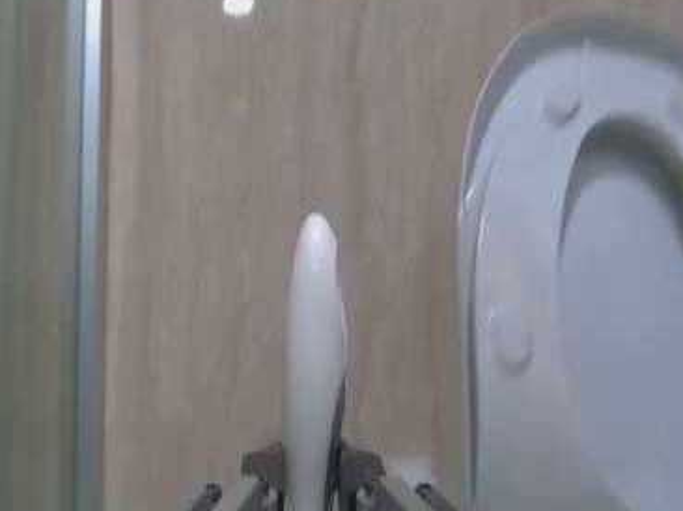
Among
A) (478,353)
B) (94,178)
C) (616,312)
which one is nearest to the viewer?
(478,353)

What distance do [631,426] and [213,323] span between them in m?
0.53

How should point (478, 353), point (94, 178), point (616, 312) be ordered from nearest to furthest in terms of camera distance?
point (478, 353)
point (616, 312)
point (94, 178)

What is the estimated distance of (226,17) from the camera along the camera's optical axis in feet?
2.91

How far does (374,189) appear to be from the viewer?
0.91 metres

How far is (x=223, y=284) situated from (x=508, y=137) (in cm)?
42.9

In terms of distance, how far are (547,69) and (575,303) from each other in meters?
0.19

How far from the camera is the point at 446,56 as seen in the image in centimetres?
93.7

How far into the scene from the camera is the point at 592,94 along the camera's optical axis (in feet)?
2.19

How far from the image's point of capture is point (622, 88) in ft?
2.23

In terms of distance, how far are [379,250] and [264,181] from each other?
0.19 meters

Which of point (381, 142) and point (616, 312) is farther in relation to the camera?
point (381, 142)

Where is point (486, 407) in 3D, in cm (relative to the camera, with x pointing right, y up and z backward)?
(12.6, -10.1, -54.8)

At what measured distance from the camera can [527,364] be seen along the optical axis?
22.05 inches

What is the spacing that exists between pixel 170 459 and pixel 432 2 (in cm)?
63.4

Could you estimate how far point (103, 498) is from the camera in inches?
32.34

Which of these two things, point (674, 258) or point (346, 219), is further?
point (346, 219)

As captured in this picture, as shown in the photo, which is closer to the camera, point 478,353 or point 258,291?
point 478,353

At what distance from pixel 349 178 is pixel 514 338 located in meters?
0.40

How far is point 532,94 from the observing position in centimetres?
66.1

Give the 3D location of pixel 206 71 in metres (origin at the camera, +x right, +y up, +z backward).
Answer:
(-0.201, 0.202, -0.879)

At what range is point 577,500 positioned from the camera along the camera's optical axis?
55.1 centimetres

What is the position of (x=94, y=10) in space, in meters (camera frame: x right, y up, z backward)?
(-0.351, 0.260, -0.834)
